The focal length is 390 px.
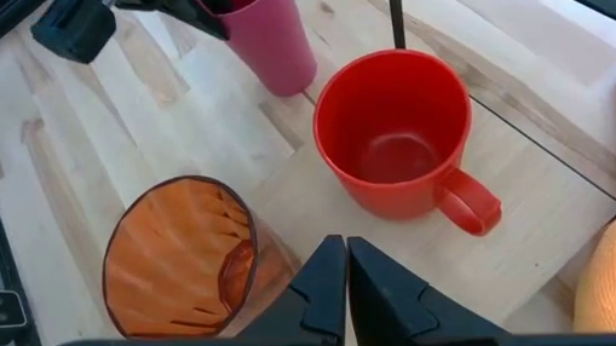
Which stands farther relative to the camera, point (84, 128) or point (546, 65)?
point (84, 128)

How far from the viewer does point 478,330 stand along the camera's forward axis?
0.195 feet

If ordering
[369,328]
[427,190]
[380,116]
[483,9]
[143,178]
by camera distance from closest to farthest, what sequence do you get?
[369,328]
[427,190]
[380,116]
[483,9]
[143,178]

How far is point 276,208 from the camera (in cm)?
31.9

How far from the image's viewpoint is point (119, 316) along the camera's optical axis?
0.20 meters

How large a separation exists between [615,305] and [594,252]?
0.107 feet

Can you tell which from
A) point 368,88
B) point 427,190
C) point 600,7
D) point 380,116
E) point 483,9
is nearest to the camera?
point 600,7

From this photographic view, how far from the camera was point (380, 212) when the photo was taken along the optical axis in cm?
26.9

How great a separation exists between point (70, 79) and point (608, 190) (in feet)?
1.98

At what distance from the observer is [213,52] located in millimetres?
465

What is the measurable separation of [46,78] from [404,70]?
20.24 inches

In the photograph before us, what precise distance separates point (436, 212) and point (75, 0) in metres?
0.26

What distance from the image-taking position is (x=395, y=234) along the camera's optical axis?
0.28m

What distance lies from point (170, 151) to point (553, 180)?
35.9 cm

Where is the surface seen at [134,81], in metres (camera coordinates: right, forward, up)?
(-0.210, 0.487, 0.111)

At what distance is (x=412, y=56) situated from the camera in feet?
0.74

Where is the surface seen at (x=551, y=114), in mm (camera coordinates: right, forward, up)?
(203, 325, 49)

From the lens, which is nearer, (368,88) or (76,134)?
(368,88)

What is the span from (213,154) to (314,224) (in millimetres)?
159

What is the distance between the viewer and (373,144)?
0.30 meters

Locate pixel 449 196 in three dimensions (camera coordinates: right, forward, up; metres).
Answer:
(0.083, 0.228, -0.014)

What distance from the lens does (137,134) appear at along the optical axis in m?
0.45
